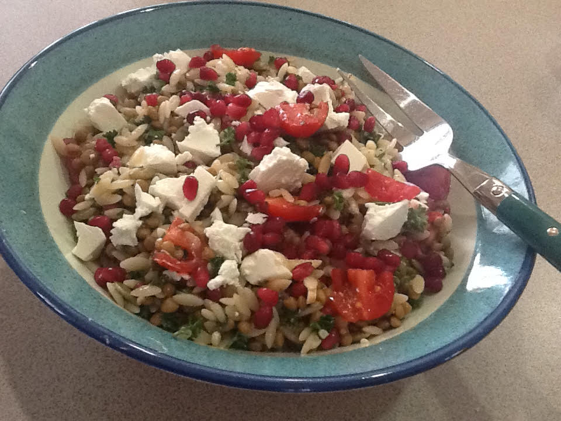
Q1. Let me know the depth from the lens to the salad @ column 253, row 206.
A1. 37.3 centimeters

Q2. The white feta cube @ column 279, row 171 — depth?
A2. 36.8 centimeters

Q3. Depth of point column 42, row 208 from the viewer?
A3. 35.3 centimeters

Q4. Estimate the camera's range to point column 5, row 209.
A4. 33.2 centimeters

